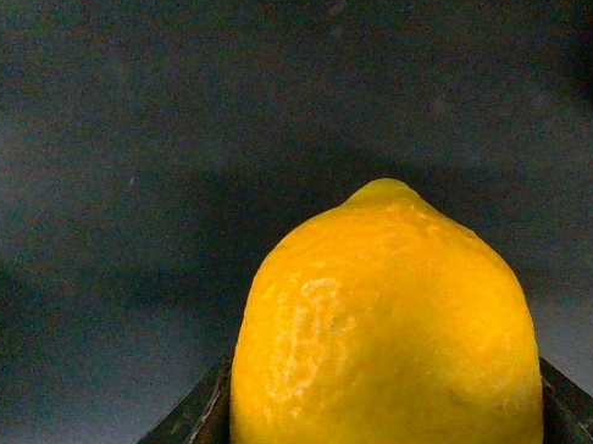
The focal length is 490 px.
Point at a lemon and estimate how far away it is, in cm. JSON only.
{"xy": [383, 332], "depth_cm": 7.4}
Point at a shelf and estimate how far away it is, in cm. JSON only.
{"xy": [128, 111], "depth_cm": 15.1}
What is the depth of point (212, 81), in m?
0.151
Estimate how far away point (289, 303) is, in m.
0.079
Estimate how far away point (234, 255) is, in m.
0.147
